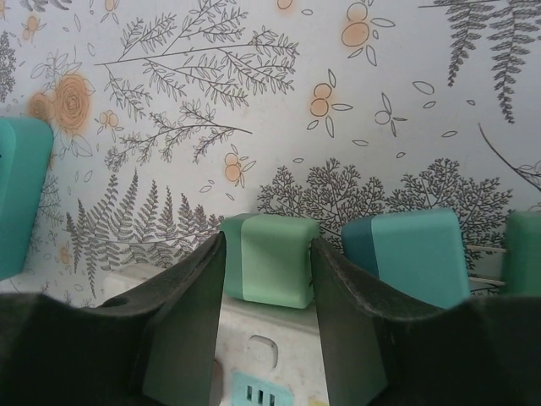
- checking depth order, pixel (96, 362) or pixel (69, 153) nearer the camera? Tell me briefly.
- Pretty sure it's pixel (96, 362).
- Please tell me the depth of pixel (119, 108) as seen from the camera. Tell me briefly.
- Approximately 0.229 meters.
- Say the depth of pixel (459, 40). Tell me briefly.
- It's roughly 0.139 meters from the lens.
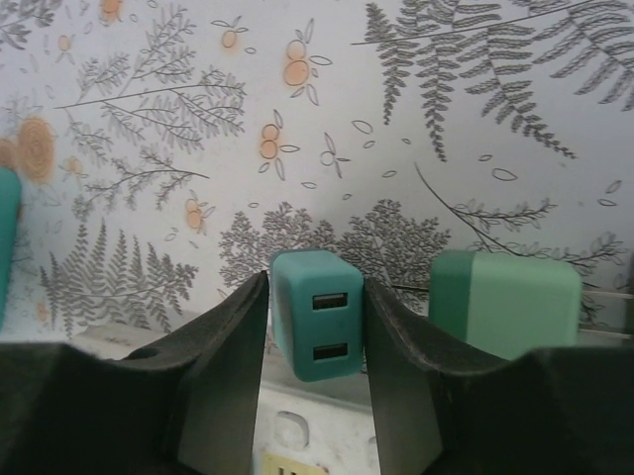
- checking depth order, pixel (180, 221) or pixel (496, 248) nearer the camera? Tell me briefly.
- Pretty sure it's pixel (496, 248).
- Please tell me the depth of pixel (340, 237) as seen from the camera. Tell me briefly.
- Approximately 0.177 meters.
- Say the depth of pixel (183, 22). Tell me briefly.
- It's roughly 0.201 meters from the lens.
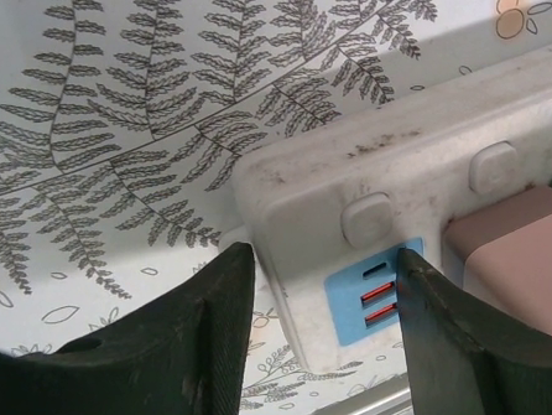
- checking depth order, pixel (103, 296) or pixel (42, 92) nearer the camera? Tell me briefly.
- Pretty sure it's pixel (42, 92).
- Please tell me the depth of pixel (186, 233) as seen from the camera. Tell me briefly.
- Approximately 0.156 meters.
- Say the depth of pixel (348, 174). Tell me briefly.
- It's roughly 0.126 meters from the lens.
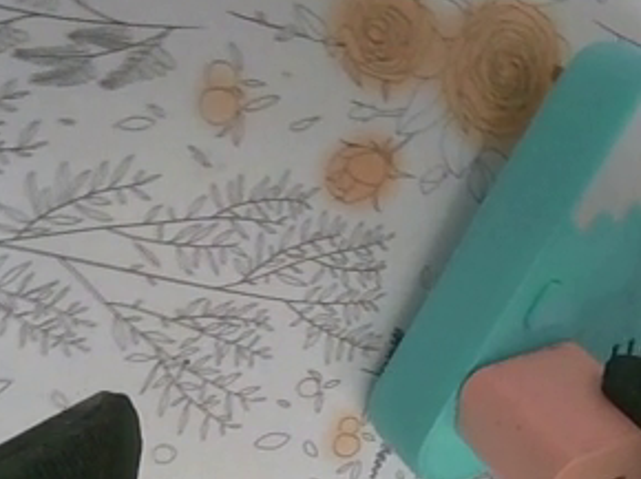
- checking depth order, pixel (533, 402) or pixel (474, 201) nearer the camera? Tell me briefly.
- Pretty sure it's pixel (533, 402).
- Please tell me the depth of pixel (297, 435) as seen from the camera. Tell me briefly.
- Approximately 0.259 meters.
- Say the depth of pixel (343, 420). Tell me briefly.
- It's roughly 0.264 meters from the lens.
